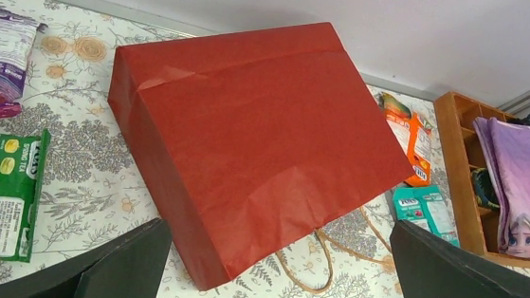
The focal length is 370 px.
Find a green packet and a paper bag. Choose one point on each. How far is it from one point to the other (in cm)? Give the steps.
Green packet: pixel (13, 158), depth ≈ 37.5 cm
Paper bag: pixel (260, 138), depth ≈ 40.5 cm
Offset in the image plane ≈ 25.3 cm
Depth offset = 40.5 - 37.5 = 3.0 cm
Straight-line distance = √(offset in the image plane² + depth offset²) = √(25.3² + 3.0²) = 25.5 cm
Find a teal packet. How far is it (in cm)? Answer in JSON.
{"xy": [420, 206], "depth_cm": 64.2}
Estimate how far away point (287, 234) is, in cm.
39.2
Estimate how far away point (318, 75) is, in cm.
48.8
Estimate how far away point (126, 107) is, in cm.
40.9
